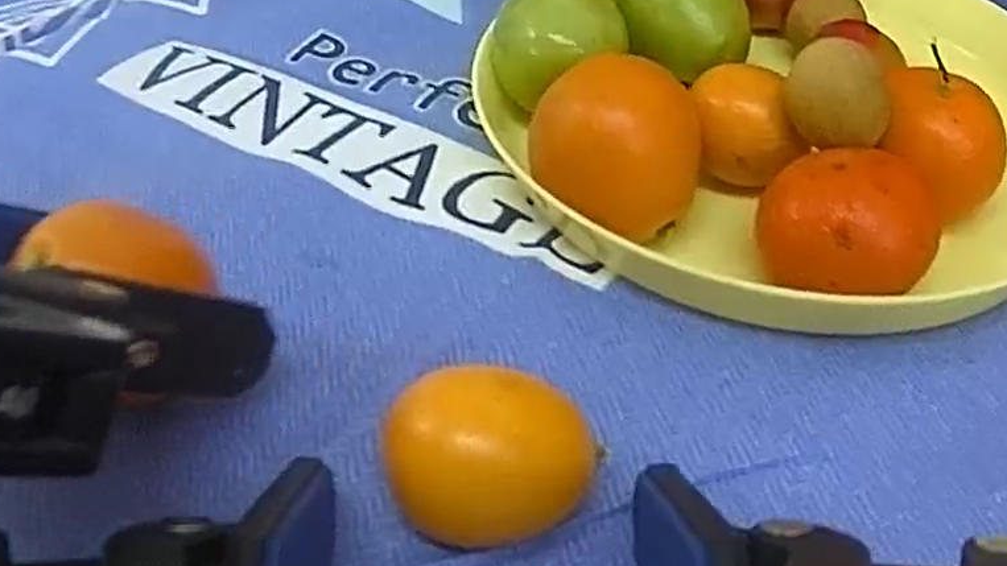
Input: Which one, the orange at column 118, row 248 or the smaller yellow-orange fruit at column 486, row 474, is not the rightmost of the two?
a. the smaller yellow-orange fruit b. the orange
Output: b
Input: If the photo were rotated a quarter turn counterclockwise, would the blue cloth at column 997, row 453 end up nearer the top or bottom?
a. top b. bottom
Output: a
Input: Drawing a vertical line through the smaller yellow-orange fruit at column 486, row 474, how many of the orange at column 118, row 248 and the smaller yellow-orange fruit at column 486, row 474 lie strictly to its left in the picture: none or one?
a. none b. one
Output: b
Input: If a level laser beam moves downward across the image from its top, which of the orange at column 118, row 248 or the smaller yellow-orange fruit at column 486, row 474 does it cross first?
a. the orange b. the smaller yellow-orange fruit
Output: a
